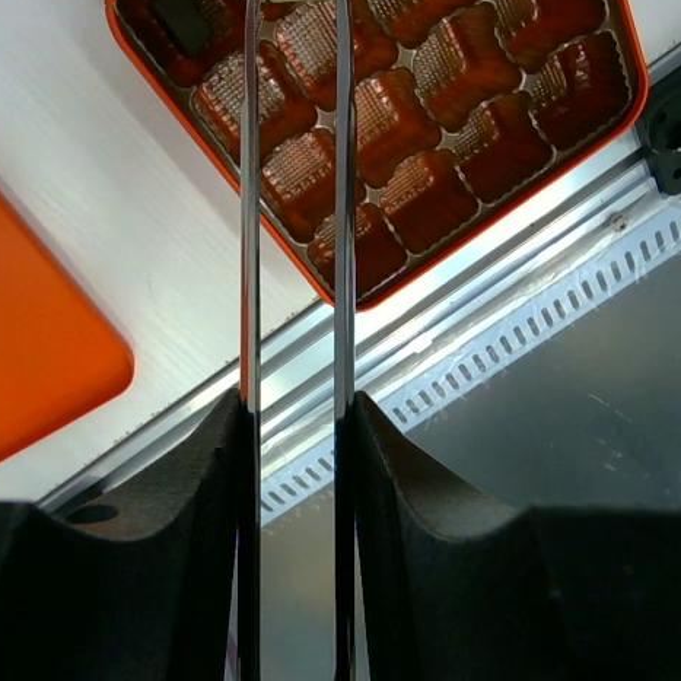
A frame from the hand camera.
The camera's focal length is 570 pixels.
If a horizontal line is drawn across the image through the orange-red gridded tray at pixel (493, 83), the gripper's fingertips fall below it.
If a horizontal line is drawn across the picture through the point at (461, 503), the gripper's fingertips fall above it.
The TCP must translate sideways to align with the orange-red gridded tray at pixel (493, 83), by 9.3cm to the right.
